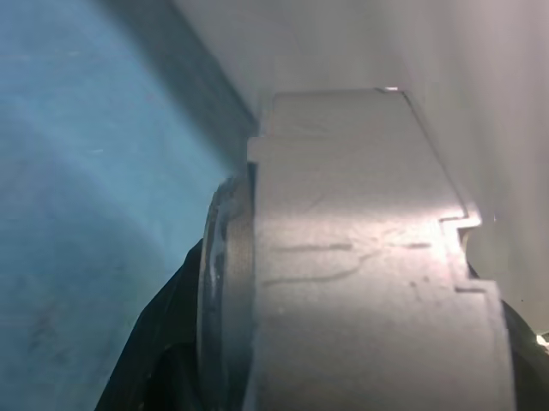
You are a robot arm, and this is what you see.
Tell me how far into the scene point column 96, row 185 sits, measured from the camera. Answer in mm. 169 mm
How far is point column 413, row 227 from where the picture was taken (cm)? 5.9 cm
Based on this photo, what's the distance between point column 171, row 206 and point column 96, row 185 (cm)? 5.5 cm
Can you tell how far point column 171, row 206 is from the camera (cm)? 21.8 cm
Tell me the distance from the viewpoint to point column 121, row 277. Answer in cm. 15.4 cm
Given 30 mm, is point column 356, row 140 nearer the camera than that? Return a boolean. false
